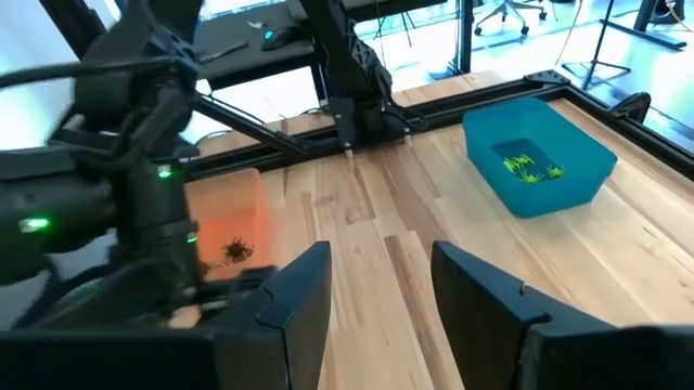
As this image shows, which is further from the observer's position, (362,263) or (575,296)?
(362,263)

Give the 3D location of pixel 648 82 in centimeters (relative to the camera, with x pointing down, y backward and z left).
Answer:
(-74.6, -231.4, -195.5)

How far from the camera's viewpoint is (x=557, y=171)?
504 mm

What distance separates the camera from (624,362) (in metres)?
0.040

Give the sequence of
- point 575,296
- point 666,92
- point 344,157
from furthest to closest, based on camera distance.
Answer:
1. point 666,92
2. point 344,157
3. point 575,296

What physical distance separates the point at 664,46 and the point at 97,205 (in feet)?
12.048

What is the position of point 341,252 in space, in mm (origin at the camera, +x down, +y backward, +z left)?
(77, -465, 19)

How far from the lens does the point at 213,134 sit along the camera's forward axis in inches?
30.38

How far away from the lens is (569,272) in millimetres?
389

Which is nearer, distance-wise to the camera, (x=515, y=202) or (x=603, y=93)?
(x=515, y=202)

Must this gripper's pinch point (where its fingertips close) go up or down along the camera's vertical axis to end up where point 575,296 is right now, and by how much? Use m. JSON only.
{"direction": "down", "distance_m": 0.089}

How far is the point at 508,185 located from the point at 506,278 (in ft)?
1.327

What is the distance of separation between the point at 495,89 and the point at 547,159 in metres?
0.225

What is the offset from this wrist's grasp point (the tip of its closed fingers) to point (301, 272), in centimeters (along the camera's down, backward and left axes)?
(-0.1, 2.9, 2.3)

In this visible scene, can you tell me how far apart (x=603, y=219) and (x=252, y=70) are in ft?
2.811

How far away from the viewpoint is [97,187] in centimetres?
23.1

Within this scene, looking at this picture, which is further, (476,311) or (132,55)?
(132,55)

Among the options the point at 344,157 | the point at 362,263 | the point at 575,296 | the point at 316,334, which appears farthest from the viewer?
the point at 344,157

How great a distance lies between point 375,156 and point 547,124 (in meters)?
0.272

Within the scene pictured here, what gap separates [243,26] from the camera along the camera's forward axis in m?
1.127

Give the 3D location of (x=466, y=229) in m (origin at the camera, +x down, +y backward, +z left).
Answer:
(0.045, -0.460, -0.146)

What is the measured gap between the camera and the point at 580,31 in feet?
9.967

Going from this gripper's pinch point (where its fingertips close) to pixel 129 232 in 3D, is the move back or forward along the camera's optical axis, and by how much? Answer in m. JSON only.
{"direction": "forward", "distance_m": 0.144}

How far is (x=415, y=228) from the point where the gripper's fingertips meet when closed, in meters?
0.375

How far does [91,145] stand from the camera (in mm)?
235

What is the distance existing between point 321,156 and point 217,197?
0.196 m

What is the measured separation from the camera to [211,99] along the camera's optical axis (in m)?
0.564
